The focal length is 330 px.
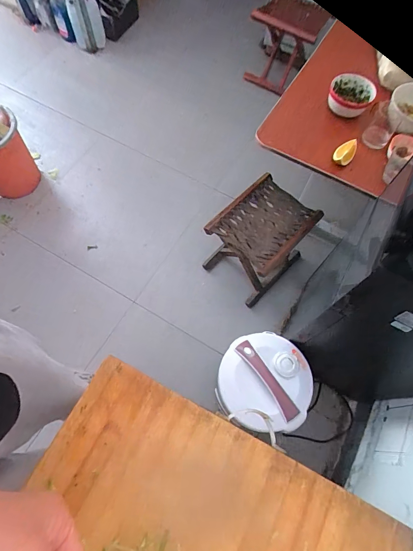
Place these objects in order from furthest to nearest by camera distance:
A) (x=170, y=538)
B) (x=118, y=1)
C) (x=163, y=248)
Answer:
(x=118, y=1), (x=163, y=248), (x=170, y=538)

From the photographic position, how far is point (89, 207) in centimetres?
130.5

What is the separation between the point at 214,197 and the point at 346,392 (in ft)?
2.912

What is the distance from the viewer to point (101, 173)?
1.325 meters

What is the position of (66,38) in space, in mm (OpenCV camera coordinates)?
(-640, -1084, 1510)

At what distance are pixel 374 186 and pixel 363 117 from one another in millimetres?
197

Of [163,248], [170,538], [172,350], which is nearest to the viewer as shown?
[170,538]

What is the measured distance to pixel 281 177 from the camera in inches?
51.54

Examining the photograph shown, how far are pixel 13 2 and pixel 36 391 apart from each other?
1.775m

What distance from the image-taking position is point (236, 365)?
88.4 centimetres

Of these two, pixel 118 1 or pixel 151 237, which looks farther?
pixel 118 1

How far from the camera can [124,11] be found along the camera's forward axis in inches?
57.49

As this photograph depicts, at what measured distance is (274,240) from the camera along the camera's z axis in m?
0.989

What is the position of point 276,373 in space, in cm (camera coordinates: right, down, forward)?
(18.7, 26.0, 88.0)

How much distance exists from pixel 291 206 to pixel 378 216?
250 millimetres

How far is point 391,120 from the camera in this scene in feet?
2.861

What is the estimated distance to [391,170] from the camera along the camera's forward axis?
88.2 centimetres

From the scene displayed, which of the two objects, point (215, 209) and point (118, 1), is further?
point (118, 1)

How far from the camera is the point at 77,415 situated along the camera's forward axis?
35.6 centimetres

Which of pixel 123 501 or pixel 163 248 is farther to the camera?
pixel 163 248

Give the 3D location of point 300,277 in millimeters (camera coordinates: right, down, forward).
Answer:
(354, 8, 1247)

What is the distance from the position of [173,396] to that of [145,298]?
35.17 inches

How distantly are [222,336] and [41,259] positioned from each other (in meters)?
0.722
